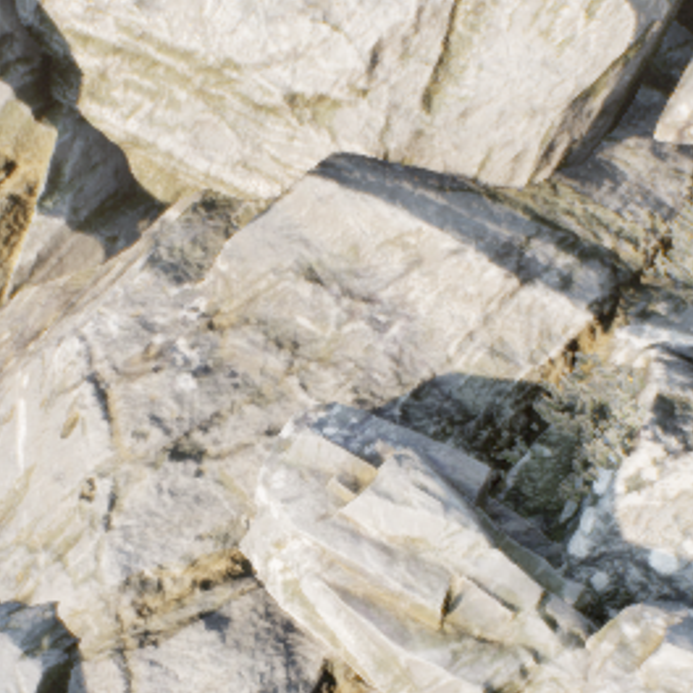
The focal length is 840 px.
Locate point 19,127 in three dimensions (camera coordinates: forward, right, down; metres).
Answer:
(16.05, -6.10, -3.90)

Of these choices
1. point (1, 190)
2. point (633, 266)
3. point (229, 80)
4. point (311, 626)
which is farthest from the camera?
point (1, 190)

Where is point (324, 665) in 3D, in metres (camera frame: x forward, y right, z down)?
(9.10, -0.25, 3.66)

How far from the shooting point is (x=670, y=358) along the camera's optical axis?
10565mm

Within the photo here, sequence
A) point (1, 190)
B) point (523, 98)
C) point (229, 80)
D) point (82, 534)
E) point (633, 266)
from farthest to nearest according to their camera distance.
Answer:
point (1, 190) → point (229, 80) → point (523, 98) → point (633, 266) → point (82, 534)

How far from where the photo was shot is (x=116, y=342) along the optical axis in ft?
44.6

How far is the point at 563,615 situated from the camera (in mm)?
8331

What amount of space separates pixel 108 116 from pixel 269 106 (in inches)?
129

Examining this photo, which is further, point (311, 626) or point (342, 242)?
point (342, 242)

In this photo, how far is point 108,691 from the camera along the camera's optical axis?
31.2ft

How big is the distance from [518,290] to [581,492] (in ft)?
10.3

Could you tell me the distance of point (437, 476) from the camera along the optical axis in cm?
891

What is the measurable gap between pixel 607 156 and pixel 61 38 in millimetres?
9551

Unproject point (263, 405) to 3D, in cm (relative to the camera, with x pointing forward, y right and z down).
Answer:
(1196, -121, 91)

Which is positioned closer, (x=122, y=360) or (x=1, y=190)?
(x=122, y=360)

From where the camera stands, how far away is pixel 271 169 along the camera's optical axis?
49.5 ft

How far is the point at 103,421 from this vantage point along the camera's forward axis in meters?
12.5

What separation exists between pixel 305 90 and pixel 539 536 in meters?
8.29

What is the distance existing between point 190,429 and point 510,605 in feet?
18.3

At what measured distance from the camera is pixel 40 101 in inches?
633

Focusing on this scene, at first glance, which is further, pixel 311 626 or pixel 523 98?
pixel 523 98

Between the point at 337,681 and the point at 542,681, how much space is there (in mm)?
2243

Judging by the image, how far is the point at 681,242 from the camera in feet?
41.5
